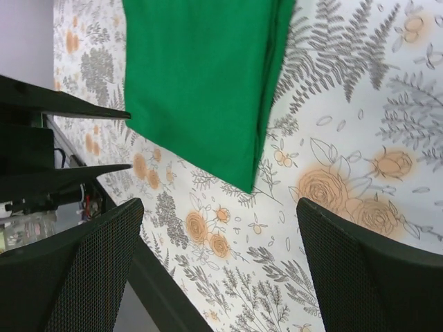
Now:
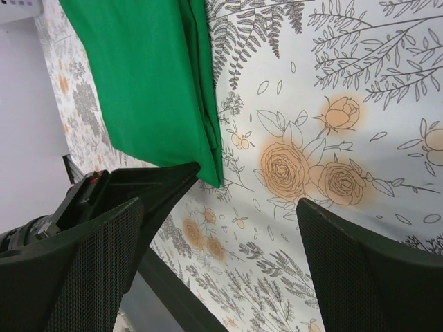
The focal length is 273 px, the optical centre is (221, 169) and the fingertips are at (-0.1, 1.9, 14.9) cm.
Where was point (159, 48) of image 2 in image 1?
[230, 55]
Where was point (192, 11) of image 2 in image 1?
[275, 34]
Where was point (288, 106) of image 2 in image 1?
[344, 144]
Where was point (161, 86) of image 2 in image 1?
[218, 89]
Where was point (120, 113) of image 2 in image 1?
[152, 97]
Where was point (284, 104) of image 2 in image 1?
[341, 140]
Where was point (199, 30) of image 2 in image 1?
[276, 53]
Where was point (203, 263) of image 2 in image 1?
[198, 256]
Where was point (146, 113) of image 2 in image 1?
[188, 107]
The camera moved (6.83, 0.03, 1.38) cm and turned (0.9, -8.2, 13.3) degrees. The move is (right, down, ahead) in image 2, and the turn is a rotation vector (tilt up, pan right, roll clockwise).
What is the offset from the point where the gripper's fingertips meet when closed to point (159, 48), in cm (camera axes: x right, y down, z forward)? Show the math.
Match in image 1: (230, 55)
Lens distortion: small
Corrected for the turn = (230, 55) rotated by (-0.9, 8.2, -13.3) degrees = (243, 56)
Shift in x = 243 − 159 = 84 px
Pixels from centre = 243 − 221 = 22 px
Depth = (focal length × move right − pixels from centre × move ahead) ÷ shift = (273 × 6.83 − 22 × 1.38) ÷ 84 = (1864.59 − 30.36) ÷ 84 = 1834.23 ÷ 84 = 21.8 cm
Right of the camera = (x − centre x) × depth ÷ focal length = (159 − 221) × 21.8 ÷ 273 = -5.0 cm
Down from the camera = (y − centre y) × depth ÷ focal length = (48 − 169) × 21.8 ÷ 273 = -9.7 cm
From the fingertips = (right, down, depth) − fingertips = (-5.0, -9.7, 21.8) − (-0.1, 1.9, 14.9) = (-4.9, -11.6, 6.9) cm
Between the fingers? no
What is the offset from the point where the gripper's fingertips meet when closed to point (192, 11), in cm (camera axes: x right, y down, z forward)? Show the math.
Match in image 1: (275, 34)
Lens distortion: small
Corrected for the turn = (275, 34) rotated by (-0.9, 8.2, -13.3) degrees = (283, 22)
Shift in x = 283 − 192 = 91 px
Pixels from centre = 283 − 221 = 62 px
Depth = (focal length × move right − pixels from centre × move ahead) ÷ shift = (273 × 6.83 − 62 × 1.38) ÷ 91 = (1864.59 − 85.56) ÷ 91 = 1779.03 ÷ 91 = 19.5 cm
Right of the camera = (x − centre x) × depth ÷ focal length = (192 − 221) × 19.5 ÷ 273 = -2.1 cm
Down from the camera = (y − centre y) × depth ÷ focal length = (11 − 169) × 19.5 ÷ 273 = -11.3 cm
From the fingertips = (right, down, depth) − fingertips = (-2.1, -11.3, 19.5) − (-0.1, 1.9, 14.9) = (-2.0, -13.2, 4.6) cm
Between the fingers? no
